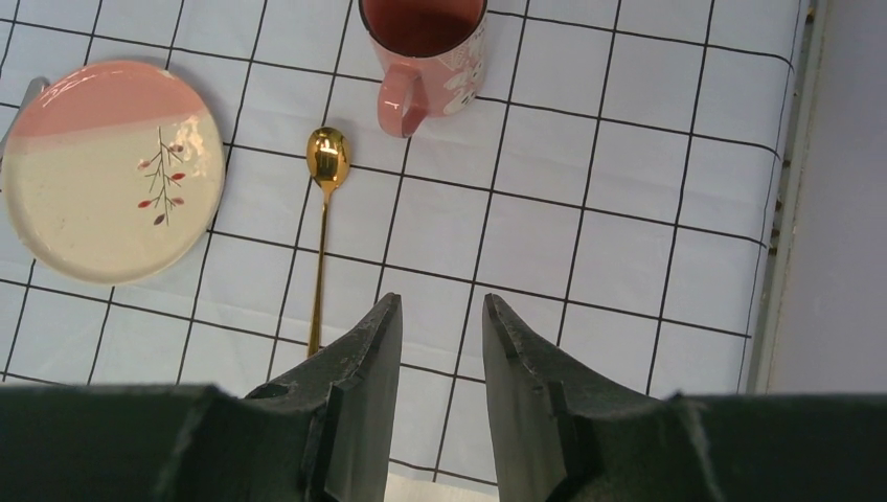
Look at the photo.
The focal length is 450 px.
Laterally, the pink mug @ (x=426, y=31) lies away from the gripper tips by 1.5 cm to the left.
Measured left/right from the fingertips, the spoon @ (x=327, y=154) sits 10.1 cm to the left.
The left/right gap between the gripper fingers and the plate @ (x=115, y=162) measures 30.7 cm to the left.
